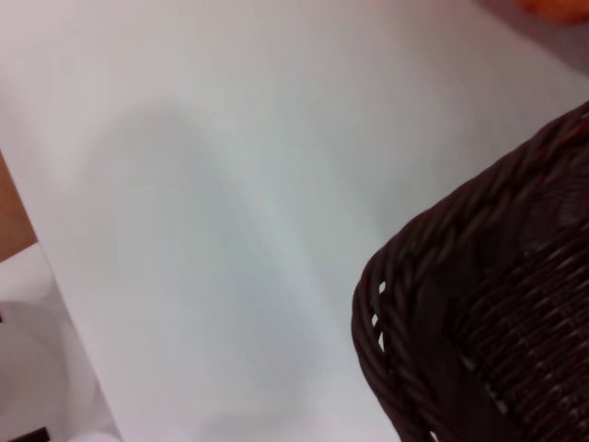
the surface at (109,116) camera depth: 30.3 centimetres
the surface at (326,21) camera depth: 29.1 centimetres
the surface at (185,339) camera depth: 28.2 centimetres
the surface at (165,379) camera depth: 28.1 centimetres
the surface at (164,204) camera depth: 29.2 centimetres
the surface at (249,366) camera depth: 27.5 centimetres
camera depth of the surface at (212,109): 29.5 centimetres
